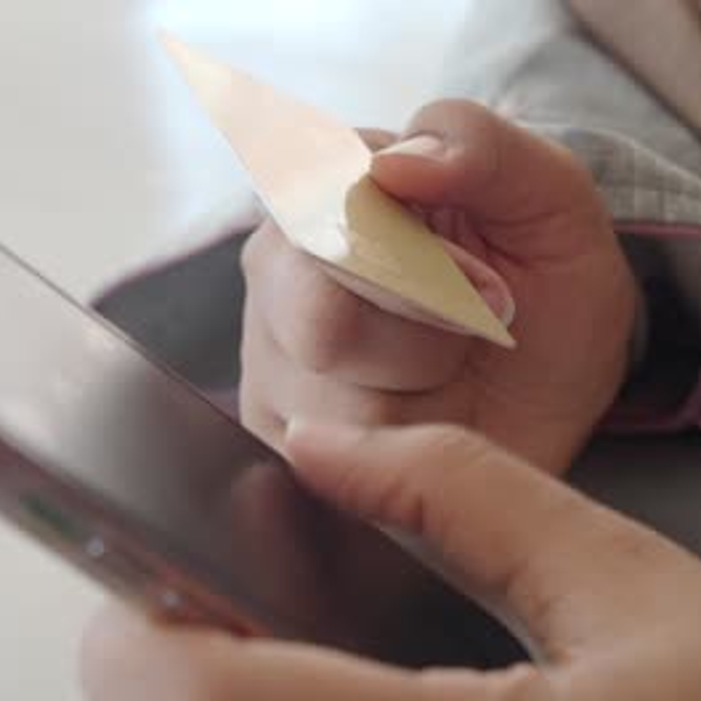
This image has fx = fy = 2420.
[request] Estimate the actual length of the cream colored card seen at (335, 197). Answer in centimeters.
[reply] That's around 10.0 centimeters.
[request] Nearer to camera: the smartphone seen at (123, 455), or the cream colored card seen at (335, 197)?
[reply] The smartphone is nearer.
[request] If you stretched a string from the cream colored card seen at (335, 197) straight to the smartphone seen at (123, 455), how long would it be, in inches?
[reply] Looks like 5.7 inches.
